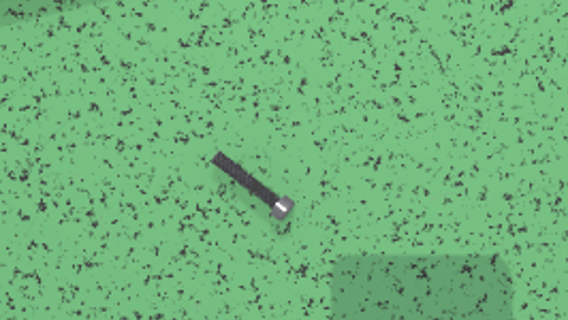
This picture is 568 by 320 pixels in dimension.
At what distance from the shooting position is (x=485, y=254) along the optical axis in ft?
1.07

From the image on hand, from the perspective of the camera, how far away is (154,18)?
13.49 inches

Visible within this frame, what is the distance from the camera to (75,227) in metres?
0.34

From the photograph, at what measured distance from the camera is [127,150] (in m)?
0.34

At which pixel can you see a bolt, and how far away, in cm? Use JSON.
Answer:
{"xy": [255, 186], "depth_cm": 32.9}

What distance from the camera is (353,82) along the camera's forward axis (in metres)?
0.34
